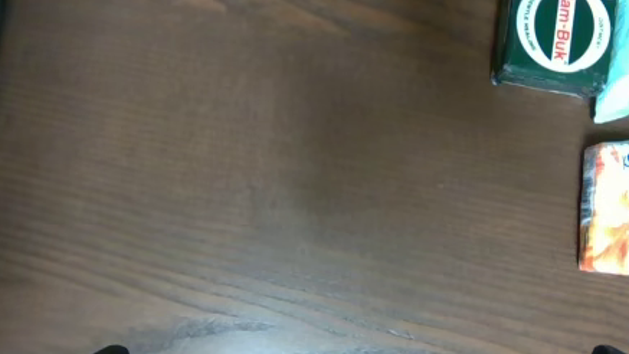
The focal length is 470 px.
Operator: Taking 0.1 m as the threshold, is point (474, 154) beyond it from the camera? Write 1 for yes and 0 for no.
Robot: 1
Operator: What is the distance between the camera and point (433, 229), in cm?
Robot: Point (433, 229) lies at roughly 27.5 cm from the camera.
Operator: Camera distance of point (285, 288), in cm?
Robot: Seen from the camera, point (285, 288) lies at a depth of 27.6 cm.
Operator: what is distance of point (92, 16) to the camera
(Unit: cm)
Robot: Looking through the camera, point (92, 16) is about 30.7 cm away.
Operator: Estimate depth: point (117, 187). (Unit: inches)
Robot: Point (117, 187) has a depth from the camera of 11.5 in.
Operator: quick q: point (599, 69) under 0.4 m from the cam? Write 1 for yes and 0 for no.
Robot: 1
